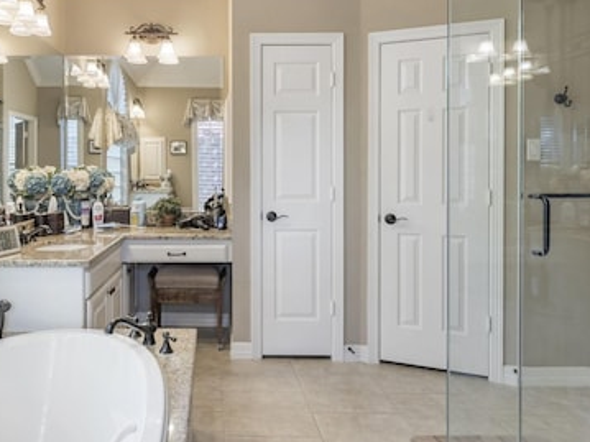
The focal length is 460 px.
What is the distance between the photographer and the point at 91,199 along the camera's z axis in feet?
10.4

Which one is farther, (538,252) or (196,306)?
(196,306)

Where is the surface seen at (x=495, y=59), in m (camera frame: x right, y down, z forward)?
(1.04, -0.87, 2.59)

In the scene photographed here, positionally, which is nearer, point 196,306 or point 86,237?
point 86,237

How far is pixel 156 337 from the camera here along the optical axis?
198cm

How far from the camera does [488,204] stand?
2.77m

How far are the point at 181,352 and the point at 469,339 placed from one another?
5.85ft

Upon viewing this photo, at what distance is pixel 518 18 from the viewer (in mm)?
2546

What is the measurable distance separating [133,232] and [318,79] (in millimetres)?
1642

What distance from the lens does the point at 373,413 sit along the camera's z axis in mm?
2583

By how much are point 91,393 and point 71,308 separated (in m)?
0.53

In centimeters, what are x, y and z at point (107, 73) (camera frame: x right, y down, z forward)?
(-146, -116, 330)

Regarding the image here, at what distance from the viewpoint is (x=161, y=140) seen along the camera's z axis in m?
3.45

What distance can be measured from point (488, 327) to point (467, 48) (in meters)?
1.57

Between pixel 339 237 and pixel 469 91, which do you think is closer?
pixel 469 91

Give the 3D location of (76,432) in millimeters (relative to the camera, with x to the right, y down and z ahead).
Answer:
(-792, 762, 1613)

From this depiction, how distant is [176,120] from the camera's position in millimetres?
3477

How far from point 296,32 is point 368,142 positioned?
0.86 meters

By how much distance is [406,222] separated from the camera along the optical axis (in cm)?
309

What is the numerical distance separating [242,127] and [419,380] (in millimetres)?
1879

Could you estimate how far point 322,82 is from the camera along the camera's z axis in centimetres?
301
